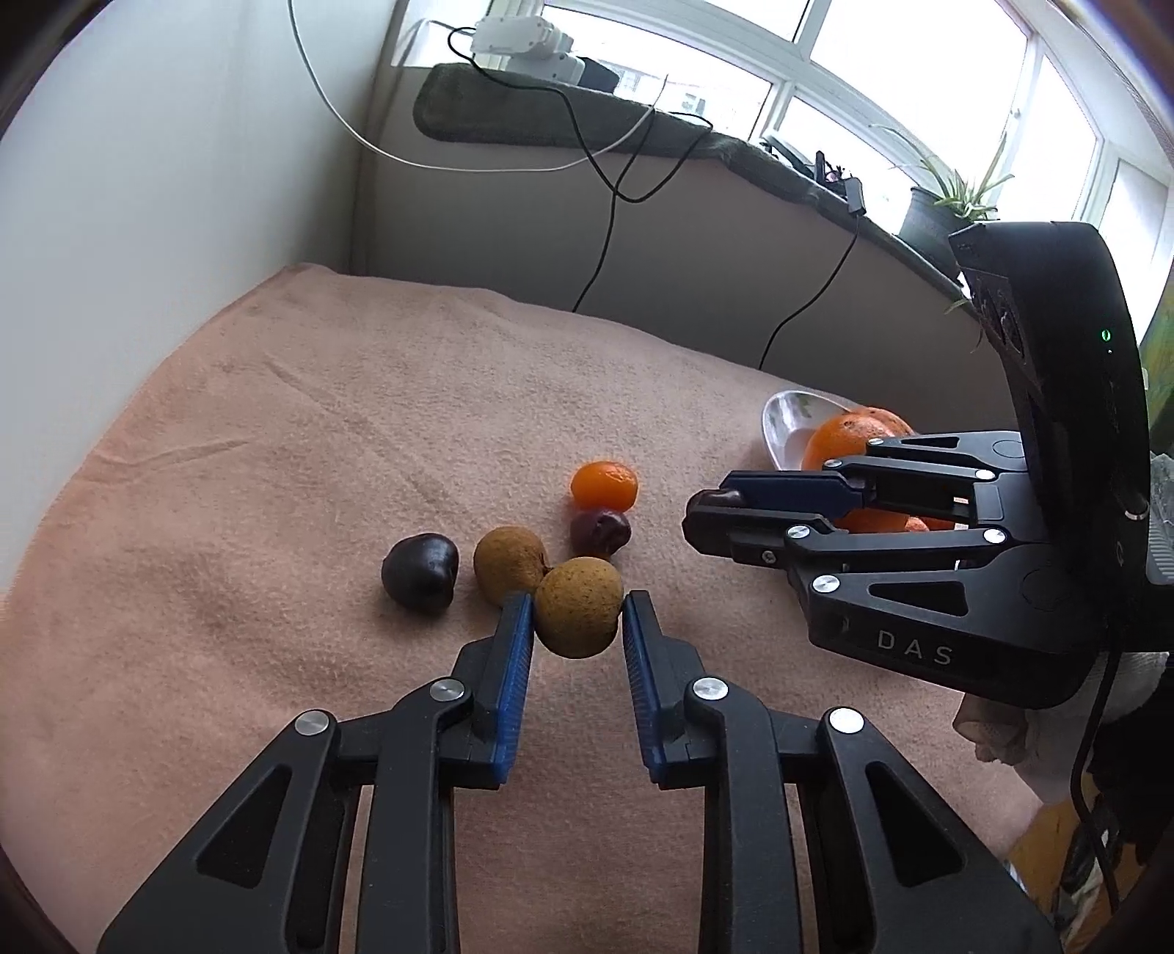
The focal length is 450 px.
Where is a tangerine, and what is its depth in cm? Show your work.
Pixel: (609, 485)
Edges: (571, 483), (637, 487)
Size in the image = √((637 − 571)² + (487 − 483)²) = 66 px
Real size ≈ 2.9 cm
Distance = focal length × real size ÷ size in the image = 450 × 2.9 ÷ 66 = 19.8 cm
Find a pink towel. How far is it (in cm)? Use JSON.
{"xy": [197, 594], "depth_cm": 11.4}
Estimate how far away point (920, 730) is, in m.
0.152
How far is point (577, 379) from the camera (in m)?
0.272
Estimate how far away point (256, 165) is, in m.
0.183
